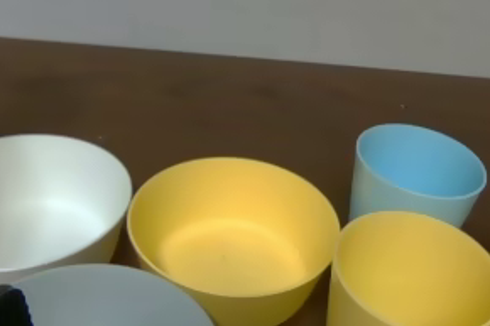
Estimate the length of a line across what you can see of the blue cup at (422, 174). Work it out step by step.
True span ≈ 7.5 cm
Opposite edges: (356, 170), (486, 178)
Apparent span = √((486 − 356)² + (178 − 170)²) = 130 px
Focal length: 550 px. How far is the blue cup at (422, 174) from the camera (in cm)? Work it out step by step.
Depth = focal length × true span ÷ apparent span = 550 × 7.5 ÷ 130 = 31.7 cm
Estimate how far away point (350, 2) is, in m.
0.59
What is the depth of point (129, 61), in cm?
56.3
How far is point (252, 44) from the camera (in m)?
0.60
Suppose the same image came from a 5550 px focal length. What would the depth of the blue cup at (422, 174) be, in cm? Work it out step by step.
Depth = focal length × true span ÷ apparent span = 5550 × 7.5 ÷ 130 = 320.2 cm
